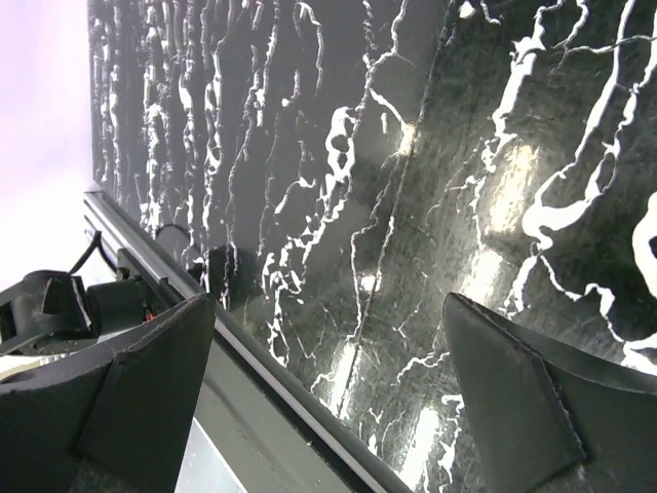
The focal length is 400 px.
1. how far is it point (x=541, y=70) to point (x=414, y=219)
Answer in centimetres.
8.8 cm
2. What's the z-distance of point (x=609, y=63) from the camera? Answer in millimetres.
145 mm
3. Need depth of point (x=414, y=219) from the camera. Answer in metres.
0.216 m
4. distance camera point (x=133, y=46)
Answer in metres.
0.459 m
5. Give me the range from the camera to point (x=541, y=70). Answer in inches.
6.4 in
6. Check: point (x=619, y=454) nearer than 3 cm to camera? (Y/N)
N
